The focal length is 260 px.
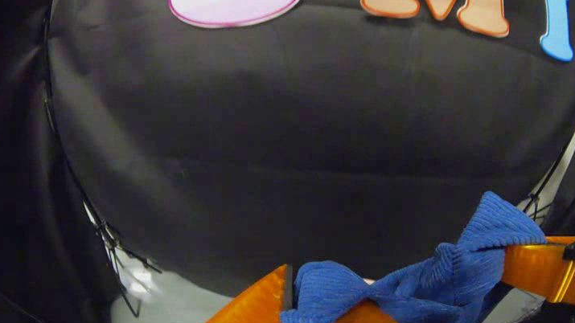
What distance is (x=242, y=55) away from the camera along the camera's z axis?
41.5 cm

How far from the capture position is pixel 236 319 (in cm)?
8.6

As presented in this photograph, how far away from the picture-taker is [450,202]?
52.7cm

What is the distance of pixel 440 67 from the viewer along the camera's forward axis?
0.380 metres

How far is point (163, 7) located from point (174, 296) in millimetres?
1139

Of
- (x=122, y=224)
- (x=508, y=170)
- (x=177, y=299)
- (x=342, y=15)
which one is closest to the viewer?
(x=342, y=15)

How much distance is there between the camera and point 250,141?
492 mm

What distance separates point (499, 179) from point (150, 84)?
826 mm

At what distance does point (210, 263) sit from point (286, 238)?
0.960 ft

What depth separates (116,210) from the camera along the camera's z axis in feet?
2.026

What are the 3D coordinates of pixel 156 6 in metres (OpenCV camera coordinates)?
(-0.268, -0.348, 0.376)

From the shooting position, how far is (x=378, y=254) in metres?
0.655

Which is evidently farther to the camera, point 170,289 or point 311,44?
point 170,289

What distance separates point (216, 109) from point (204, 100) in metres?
0.032

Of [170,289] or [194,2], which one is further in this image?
[170,289]

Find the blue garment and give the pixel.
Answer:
(420, 279)

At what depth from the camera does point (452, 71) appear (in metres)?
0.380

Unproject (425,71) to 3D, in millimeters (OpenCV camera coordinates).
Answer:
(248, -185, 388)
